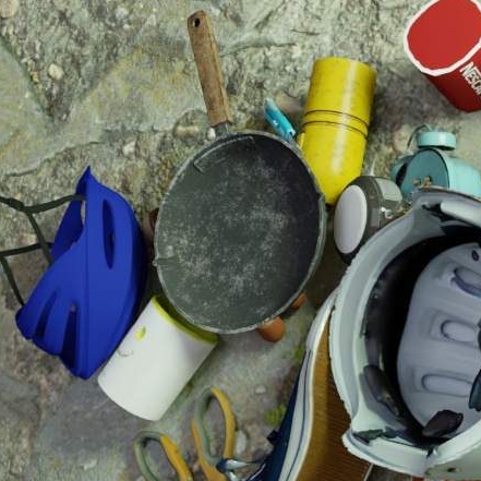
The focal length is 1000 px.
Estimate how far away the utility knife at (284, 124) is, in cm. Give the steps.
Edges: (263, 103), (300, 150)
Actual size across the view ≈ 6.4 cm
Size in the image = √((300 - 263)² + (150 - 103)²) = 60 px
Depth = focal length · actual size / size in the image = 1000 · 6.4 / 60 = 106.7 cm
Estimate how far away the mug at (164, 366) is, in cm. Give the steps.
Edges: (184, 318), (120, 407)
Actual size across the view ≈ 11.6 cm
Size in the image = √((184 - 120)² + (407 - 318)²) = 110 px
Depth = focal length · actual size / size in the image = 1000 · 11.6 / 110 = 105.5 cm
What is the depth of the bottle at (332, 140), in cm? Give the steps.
Edges: (354, 60), (327, 204)
Actual size across the view ≈ 15.2 cm
Size in the image = √((354 - 327)² + (204 - 60)²) = 147 px
Depth = focal length · actual size / size in the image = 1000 · 15.2 / 147 = 103.4 cm
